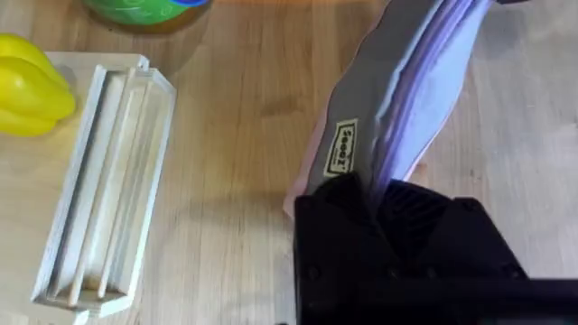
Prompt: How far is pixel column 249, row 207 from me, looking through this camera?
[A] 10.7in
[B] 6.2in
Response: A

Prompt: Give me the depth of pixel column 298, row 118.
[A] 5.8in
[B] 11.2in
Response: B

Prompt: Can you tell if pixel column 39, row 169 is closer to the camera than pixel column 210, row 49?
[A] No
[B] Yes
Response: B

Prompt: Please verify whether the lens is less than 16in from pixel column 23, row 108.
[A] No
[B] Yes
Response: B

